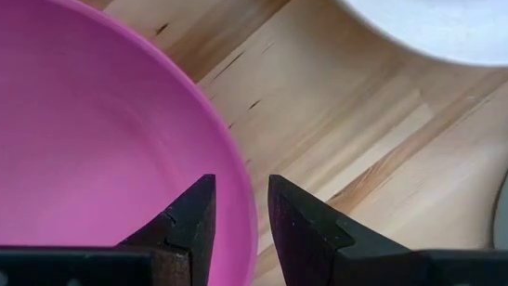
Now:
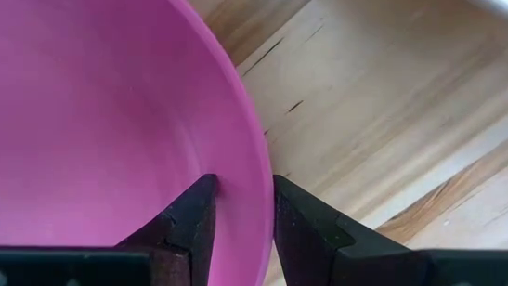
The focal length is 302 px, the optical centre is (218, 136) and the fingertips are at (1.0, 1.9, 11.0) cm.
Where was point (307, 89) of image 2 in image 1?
[263, 91]
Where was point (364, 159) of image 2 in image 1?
[308, 147]
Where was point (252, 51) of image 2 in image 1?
[219, 62]
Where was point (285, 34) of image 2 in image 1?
[245, 49]
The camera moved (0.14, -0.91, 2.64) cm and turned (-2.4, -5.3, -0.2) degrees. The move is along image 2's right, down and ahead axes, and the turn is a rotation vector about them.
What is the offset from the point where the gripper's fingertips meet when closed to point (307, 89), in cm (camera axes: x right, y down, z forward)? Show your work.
In image 1: (263, 91)
Lens distortion: small
Corrected for the turn = (263, 91) rotated by (2.4, 5.3, 0.2) degrees = (293, 77)
Disparity in x = 293 - 307 = -14 px
Pixels from centre = 293 - 218 = 75 px
Depth = (focal length × move right - pixels from centre × move ahead) / disparity = (302 × 0.14 - 75 × 2.64) / (-14) = (42.28 - 198) / (-14) = -155.72 / (-14) = 11.1 cm
Right of the camera = (x - centre x) × depth / focal length = (307 - 218) × 11.1 / 302 = 3.3 cm
Down from the camera = (y - centre y) × depth / focal length = (89 - 136) × 11.1 / 302 = -1.7 cm
Offset = (right, down, depth) - fingertips = (3.3, -1.7, 11.1) - (1.0, 1.9, 11.0) = (2.3, -3.6, 0.1) cm
If I closed now, would that point be between the fingertips? no
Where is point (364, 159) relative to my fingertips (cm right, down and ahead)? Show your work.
In image 1: (308, 147)
Lens distortion: small
Corrected for the turn = (308, 147) rotated by (2.4, 5.3, 0.2) degrees = (339, 135)
Disparity in x = 339 - 364 = -25 px
Pixels from centre = 339 - 218 = 121 px
Depth = (focal length × move right - pixels from centre × move ahead) / disparity = (302 × 0.14 - 121 × 2.64) / (-25) = (42.28 - 319.44) / (-25) = -277.16 / (-25) = 11.1 cm
Right of the camera = (x - centre x) × depth / focal length = (364 - 218) × 11.1 / 302 = 5.4 cm
Down from the camera = (y - centre y) × depth / focal length = (159 - 136) × 11.1 / 302 = 0.8 cm
Offset = (right, down, depth) - fingertips = (5.4, 0.8, 11.1) - (1.0, 1.9, 11.0) = (4.4, -1.1, 0.1) cm
If I closed now, would that point be between the fingertips? maybe
